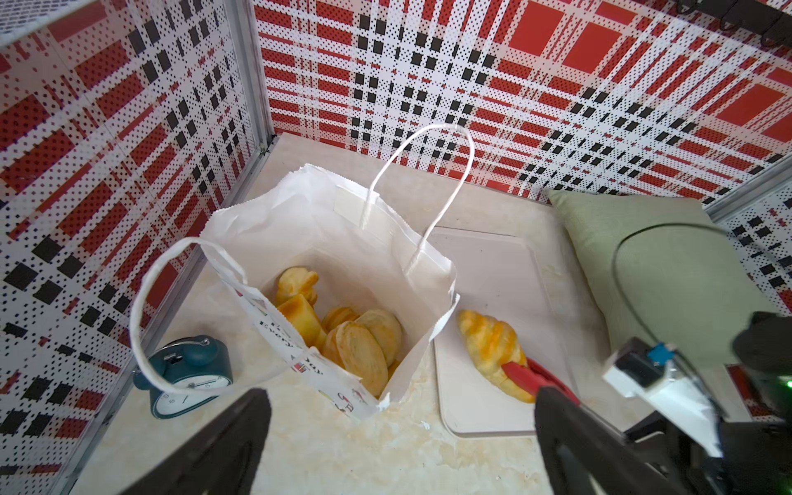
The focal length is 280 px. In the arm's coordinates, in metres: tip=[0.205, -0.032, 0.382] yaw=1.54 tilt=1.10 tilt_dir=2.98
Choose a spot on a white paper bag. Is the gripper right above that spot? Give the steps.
White paper bag: pixel (323, 224)
Where the gripper would land: (337, 442)
Gap right in the picture ≈ -0.055 m
Gap up in the picture ≈ 0.211 m
Picture right, in the arm's axes = (cos(yaw), sin(yaw)) = (cos(1.54), sin(1.54)) = (0.031, 1.000)
Picture up, in the arm's axes = (-sin(yaw), cos(yaw)) = (-1.000, 0.031)
Move = gap right · picture right + gap up · picture up = -0.055 · (0.031, 1.000) + 0.211 · (-1.000, 0.031) = (-0.213, -0.048) m
Goal = tip + move = (0.205, -0.032) + (-0.213, -0.048) = (-0.008, -0.080) m
Length of the move = √((-0.213)² + (-0.048)²) = 0.218 m
Lined up (within 0.02 m)? 0.218 ≥ 0.02, so no
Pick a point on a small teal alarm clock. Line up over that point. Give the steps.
Small teal alarm clock: pixel (191, 361)
Where the gripper would land: (337, 442)
Gap right in the picture ≈ -0.186 m
Gap up in the picture ≈ 0.072 m
Picture right, in the arm's axes = (cos(yaw), sin(yaw)) = (cos(1.54), sin(1.54)) = (0.031, 1.000)
Picture up, in the arm's axes = (-sin(yaw), cos(yaw)) = (-1.000, 0.031)
Move = gap right · picture right + gap up · picture up = -0.186 · (0.031, 1.000) + 0.072 · (-1.000, 0.031) = (-0.078, -0.184) m
Goal = tip + move = (0.205, -0.032) + (-0.078, -0.184) = (0.127, -0.216) m
Length of the move = √((-0.078)² + (-0.184)²) = 0.200 m
Lined up before the move (within 0.02 m)? 0.200 ≥ 0.02, so no
